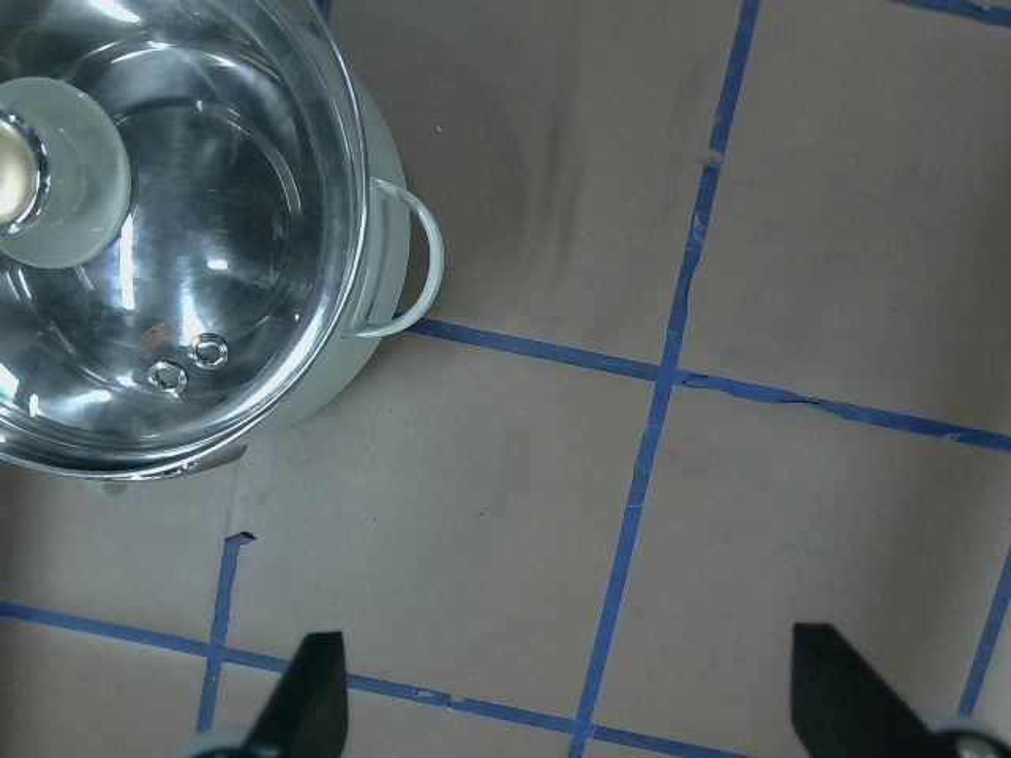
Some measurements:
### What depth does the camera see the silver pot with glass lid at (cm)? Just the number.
40.5

